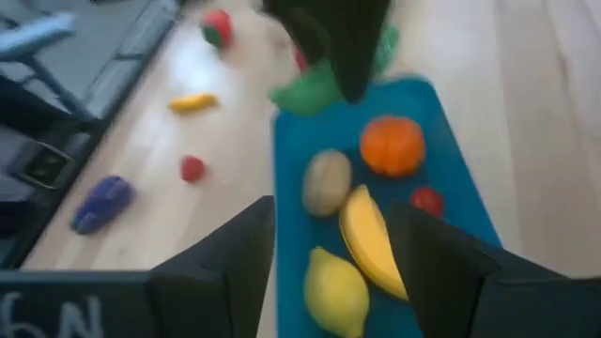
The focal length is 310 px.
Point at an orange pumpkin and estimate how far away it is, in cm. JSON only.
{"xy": [392, 146], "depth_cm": 24.1}
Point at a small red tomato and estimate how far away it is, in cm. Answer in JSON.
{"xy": [426, 198], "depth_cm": 23.6}
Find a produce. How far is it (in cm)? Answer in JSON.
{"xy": [336, 296], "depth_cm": 19.8}
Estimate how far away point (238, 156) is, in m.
0.339
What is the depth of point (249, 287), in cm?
7.8
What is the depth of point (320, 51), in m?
0.212
